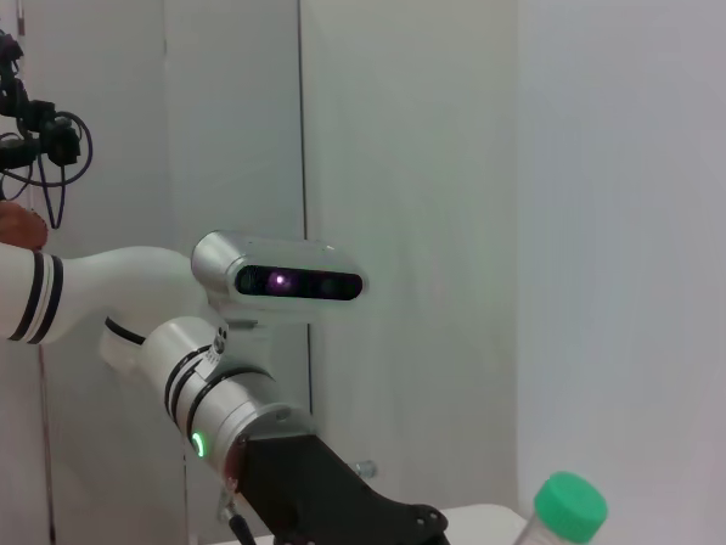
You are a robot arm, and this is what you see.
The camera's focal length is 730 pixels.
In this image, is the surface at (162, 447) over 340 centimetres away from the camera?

No.

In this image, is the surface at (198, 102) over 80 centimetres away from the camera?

Yes.

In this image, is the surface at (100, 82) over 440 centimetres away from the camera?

No.

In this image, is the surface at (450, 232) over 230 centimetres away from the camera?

No.

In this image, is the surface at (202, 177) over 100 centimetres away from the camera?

Yes.

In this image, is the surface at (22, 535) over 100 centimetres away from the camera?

Yes.

